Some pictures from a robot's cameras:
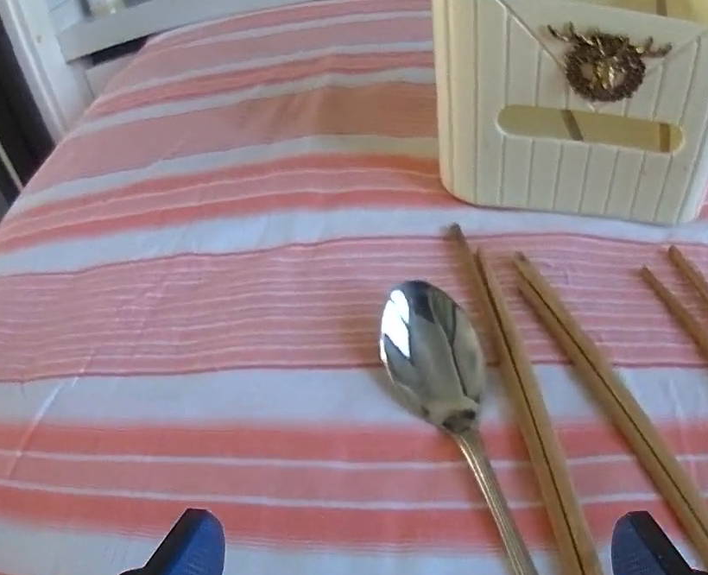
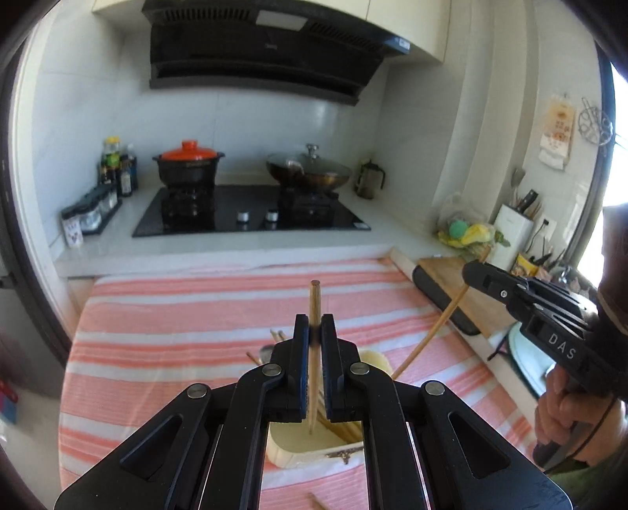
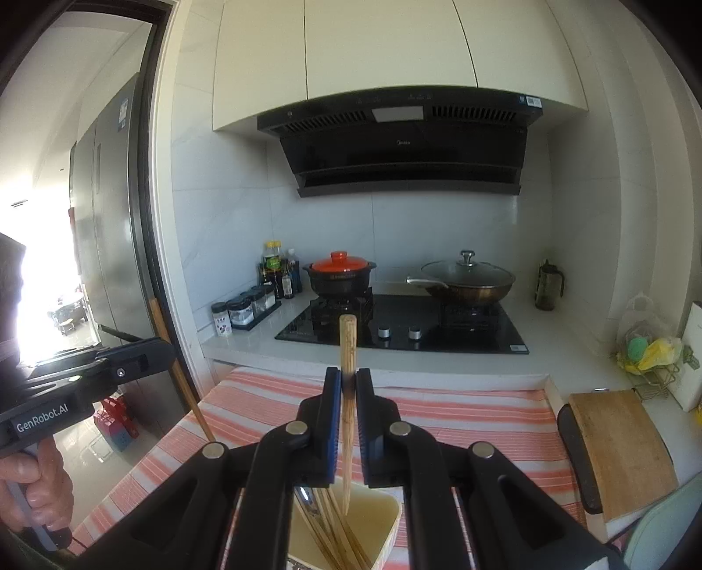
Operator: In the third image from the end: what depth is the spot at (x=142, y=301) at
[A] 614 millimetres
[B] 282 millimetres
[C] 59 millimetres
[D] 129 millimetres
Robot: [B]
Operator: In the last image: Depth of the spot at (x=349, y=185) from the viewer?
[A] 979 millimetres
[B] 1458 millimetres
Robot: [A]
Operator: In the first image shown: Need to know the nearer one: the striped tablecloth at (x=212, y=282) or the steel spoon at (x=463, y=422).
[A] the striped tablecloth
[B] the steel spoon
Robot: [B]
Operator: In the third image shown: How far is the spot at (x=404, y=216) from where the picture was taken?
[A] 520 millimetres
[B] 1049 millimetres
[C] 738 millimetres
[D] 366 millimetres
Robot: [B]
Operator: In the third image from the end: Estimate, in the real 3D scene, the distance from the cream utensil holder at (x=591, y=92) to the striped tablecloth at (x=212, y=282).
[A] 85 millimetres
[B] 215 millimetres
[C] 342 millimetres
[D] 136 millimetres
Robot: [B]
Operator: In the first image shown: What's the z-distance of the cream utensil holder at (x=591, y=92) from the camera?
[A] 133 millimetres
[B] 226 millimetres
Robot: [B]
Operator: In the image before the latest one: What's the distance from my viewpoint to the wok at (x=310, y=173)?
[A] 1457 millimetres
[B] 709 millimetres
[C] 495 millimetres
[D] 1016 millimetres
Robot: [B]
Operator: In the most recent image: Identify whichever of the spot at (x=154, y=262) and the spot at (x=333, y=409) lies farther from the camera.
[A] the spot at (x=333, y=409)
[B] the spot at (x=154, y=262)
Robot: [B]
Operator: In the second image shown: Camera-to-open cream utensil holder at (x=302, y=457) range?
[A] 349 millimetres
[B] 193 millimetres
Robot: [B]
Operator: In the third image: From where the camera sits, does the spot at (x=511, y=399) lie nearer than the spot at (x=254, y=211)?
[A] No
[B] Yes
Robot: [B]
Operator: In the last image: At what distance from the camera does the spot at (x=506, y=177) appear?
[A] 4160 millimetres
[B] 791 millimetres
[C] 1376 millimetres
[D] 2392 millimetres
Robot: [B]
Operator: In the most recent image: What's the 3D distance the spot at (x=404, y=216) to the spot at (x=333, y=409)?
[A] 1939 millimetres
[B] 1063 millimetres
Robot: [B]
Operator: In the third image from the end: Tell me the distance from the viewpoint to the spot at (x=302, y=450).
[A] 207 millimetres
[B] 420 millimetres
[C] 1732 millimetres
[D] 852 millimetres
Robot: [A]
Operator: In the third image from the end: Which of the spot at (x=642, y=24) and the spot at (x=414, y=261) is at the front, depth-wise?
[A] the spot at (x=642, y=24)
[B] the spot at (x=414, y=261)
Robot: [A]
